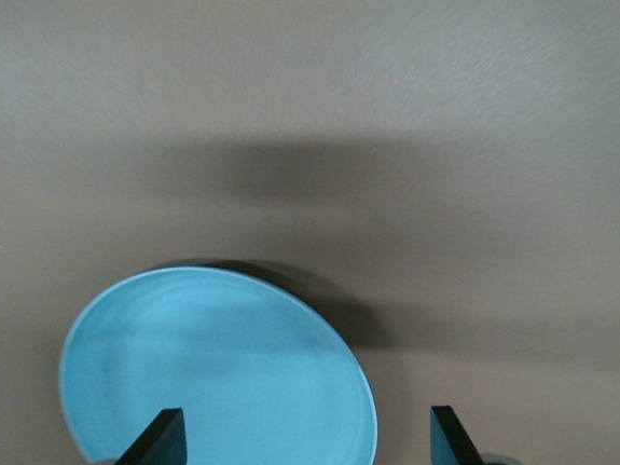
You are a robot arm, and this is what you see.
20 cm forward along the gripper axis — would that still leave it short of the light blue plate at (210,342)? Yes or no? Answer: no
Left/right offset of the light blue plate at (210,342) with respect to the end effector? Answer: left: 2.6 in
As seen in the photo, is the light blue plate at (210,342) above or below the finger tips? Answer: above
